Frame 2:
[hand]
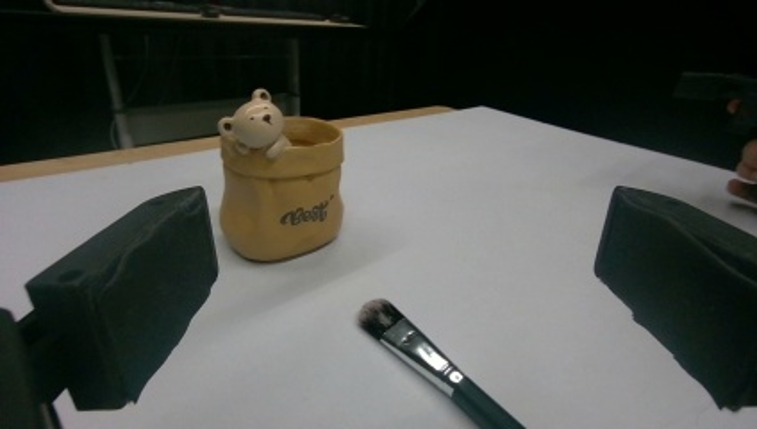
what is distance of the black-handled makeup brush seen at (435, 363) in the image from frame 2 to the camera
0.186 m

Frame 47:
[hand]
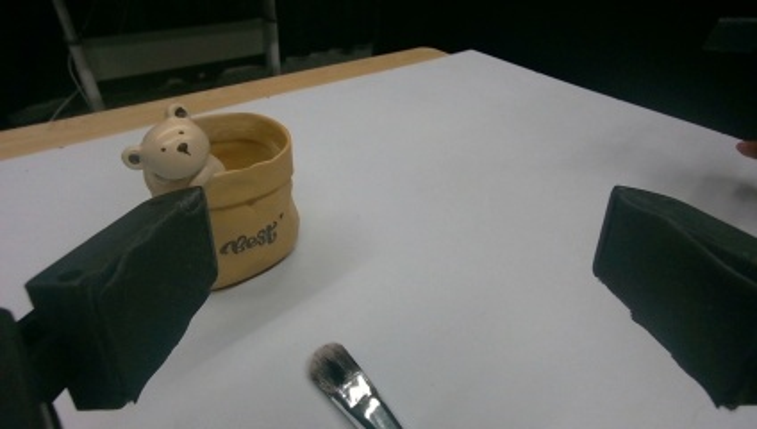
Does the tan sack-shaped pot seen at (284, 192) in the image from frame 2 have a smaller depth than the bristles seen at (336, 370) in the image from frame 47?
no

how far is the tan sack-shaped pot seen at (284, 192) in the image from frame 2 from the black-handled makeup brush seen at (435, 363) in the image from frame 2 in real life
0.128 m

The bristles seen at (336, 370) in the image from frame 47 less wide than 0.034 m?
yes

